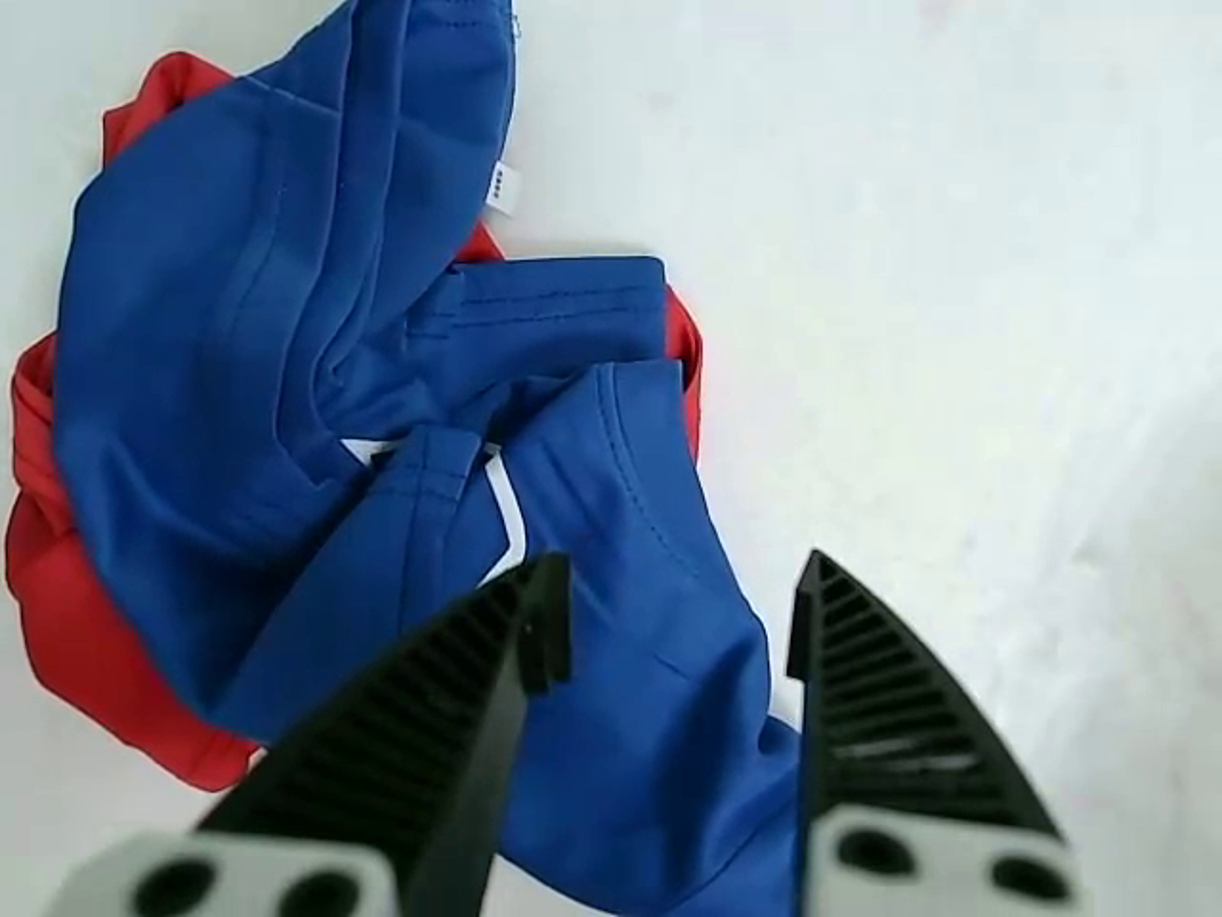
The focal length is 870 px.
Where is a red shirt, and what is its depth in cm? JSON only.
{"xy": [79, 593], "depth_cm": 21.3}
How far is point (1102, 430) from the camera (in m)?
0.234
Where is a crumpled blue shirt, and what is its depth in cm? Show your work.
Position in the image: (380, 342)
Edge pixels: (109, 592), (683, 425)
Size in pixels = √((683 − 109)² + (592 − 425)²) = 598 px
Real size ≈ 14.0 cm
Depth = focal length × real size ÷ size in pixels = 870 × 14.0 ÷ 598 = 20.4 cm
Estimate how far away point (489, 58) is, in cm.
23.4
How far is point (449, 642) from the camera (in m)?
0.107
